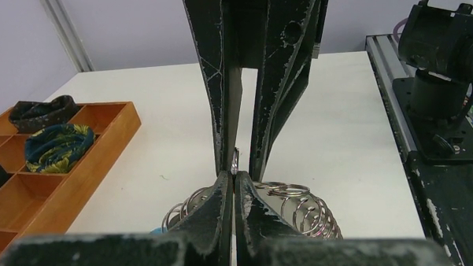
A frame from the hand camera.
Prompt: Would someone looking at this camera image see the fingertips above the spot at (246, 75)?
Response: no

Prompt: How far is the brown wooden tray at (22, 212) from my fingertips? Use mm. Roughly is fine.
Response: 395 mm

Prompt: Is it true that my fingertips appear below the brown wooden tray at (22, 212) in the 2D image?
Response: no

